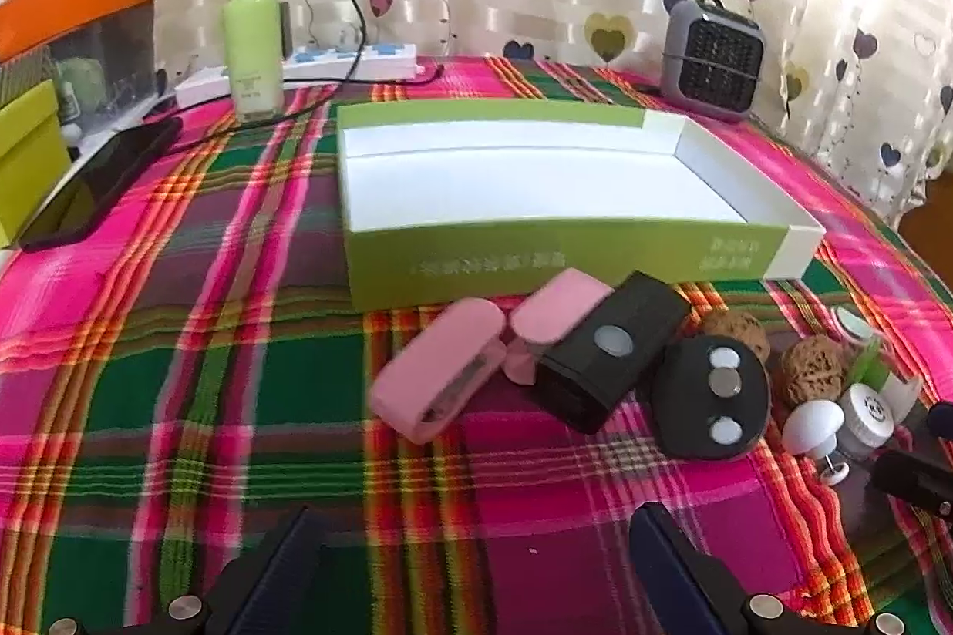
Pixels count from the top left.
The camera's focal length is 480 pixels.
What is the depth value of the green bottle @ (253,14)? Measure in inches. A rough figure will do.
=> 10
Measured side to side, is the pink clip @ (425,386) larger than 1.7 inches?
=> No.
Now find how far the dark phone @ (86,199) is from the plaid cloth @ (155,386). Measure in inches. A rough figure will do.
=> 8
Seen from the camera, which is farther off, the dark phone @ (86,199) or the pink clip @ (425,386)?
=> dark phone
